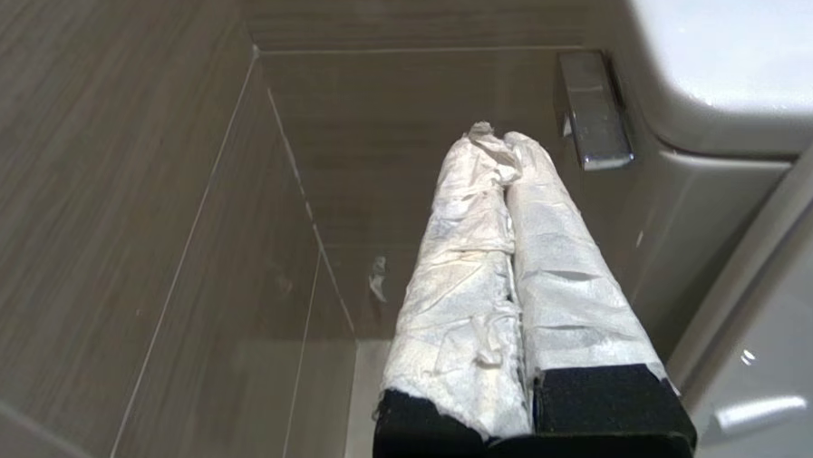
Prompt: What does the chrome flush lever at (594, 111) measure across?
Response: about 29 millimeters

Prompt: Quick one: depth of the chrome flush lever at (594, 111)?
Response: about 315 millimeters

